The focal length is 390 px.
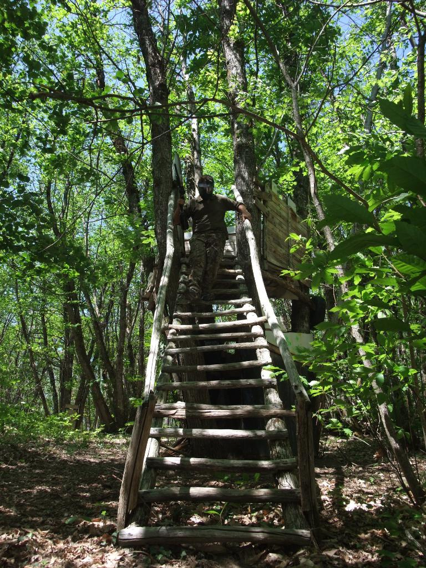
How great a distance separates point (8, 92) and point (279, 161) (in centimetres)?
1092

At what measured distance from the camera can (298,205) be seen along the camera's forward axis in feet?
41.6

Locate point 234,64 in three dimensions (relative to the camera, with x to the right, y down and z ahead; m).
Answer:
(0.41, -4.24, 7.63)

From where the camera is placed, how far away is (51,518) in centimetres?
358

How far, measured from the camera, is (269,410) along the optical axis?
3.66 m

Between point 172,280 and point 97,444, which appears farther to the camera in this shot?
point 97,444

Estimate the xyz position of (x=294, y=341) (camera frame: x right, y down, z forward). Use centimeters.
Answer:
(163, 115, 786)

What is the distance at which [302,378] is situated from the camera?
165 inches

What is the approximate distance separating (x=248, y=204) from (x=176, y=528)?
213 inches

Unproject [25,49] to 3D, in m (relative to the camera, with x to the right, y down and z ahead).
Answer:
(-3.47, -4.33, 7.29)

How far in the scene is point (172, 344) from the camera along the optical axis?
5180 mm

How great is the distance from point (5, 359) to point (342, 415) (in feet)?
73.5

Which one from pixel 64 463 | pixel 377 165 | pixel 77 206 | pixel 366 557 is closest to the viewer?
pixel 377 165

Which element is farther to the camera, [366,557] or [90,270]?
[90,270]

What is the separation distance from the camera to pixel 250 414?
12.1ft

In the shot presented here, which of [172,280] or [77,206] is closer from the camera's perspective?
[172,280]

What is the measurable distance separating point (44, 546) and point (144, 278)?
10676 mm

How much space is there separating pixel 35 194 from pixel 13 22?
2205mm

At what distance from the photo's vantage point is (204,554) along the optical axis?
9.20 feet

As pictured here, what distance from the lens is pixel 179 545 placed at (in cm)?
288

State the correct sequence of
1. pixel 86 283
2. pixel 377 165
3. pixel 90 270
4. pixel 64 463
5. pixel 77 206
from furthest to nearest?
pixel 77 206 → pixel 86 283 → pixel 90 270 → pixel 64 463 → pixel 377 165

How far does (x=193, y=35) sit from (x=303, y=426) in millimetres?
8822

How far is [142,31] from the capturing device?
22.4 feet
